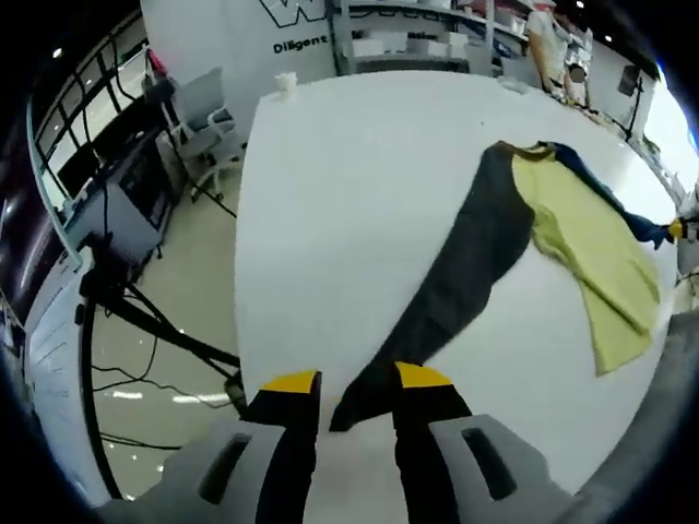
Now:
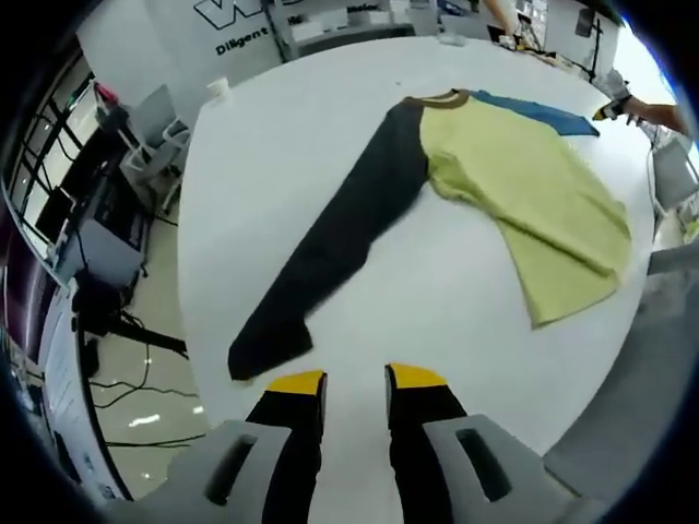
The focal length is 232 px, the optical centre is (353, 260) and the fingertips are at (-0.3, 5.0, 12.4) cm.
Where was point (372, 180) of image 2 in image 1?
[484, 222]
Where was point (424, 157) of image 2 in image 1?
[528, 210]
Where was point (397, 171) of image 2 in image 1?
[503, 218]
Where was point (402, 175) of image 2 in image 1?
[508, 222]
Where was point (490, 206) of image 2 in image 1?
[576, 268]
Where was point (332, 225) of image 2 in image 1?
[454, 262]
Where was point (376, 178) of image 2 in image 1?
[487, 220]
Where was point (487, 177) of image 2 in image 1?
[574, 239]
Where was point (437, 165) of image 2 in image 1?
[540, 220]
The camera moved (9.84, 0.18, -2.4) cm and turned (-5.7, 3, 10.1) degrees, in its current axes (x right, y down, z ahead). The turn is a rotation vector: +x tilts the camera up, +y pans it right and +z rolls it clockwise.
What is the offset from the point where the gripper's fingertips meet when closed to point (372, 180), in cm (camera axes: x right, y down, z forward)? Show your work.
In image 1: (484, 222)
Lens distortion: too large to triangulate
Depth ≈ 24.2 cm
Right of the camera ≈ 2.1 cm
Down from the camera ≈ -8.7 cm
Offset = (right, down, depth) − fingertips = (2.1, -8.7, 24.2) − (-0.3, 5.0, 12.4) = (2.4, -13.7, 11.8) cm
Would closing now pinch that exact spot? no
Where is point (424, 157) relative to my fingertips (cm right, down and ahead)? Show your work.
In image 1: (528, 210)
Lens distortion: too large to triangulate
Depth ≈ 23.3 cm
Right of the camera ≈ 7.9 cm
Down from the camera ≈ -11.5 cm
Offset = (right, down, depth) − fingertips = (7.9, -11.5, 23.3) − (-0.3, 5.0, 12.4) = (8.2, -16.5, 10.9) cm
Would closing now pinch that exact spot? no
